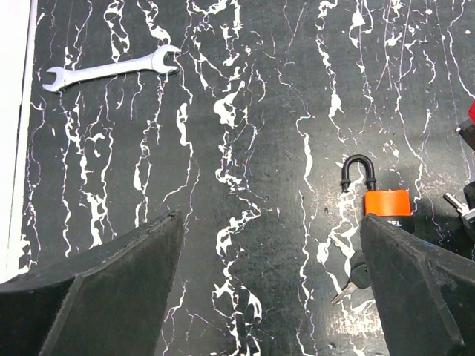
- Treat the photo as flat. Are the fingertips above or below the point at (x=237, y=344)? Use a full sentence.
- The fingertips appear above the point at (x=237, y=344) in the photo.
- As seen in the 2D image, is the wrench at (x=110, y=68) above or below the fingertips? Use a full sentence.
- The wrench at (x=110, y=68) appears above the fingertips in the 2D image.
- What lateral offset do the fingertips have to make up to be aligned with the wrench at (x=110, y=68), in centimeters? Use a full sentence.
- Compared with the fingertips, the wrench at (x=110, y=68) sits off to the side by 20.5 cm to the left.
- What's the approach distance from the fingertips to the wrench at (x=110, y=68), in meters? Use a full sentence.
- The remaining forward travel before the fingers are even with the wrench at (x=110, y=68) is 0.283 m.
